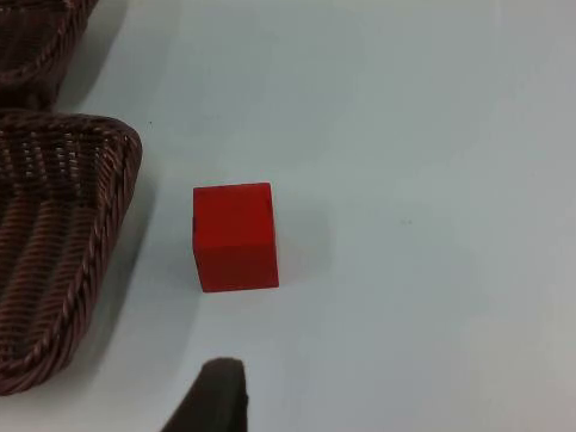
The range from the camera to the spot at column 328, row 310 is 0.45 m.
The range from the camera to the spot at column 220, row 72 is 0.61 m.
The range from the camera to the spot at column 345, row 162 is 0.54 m.
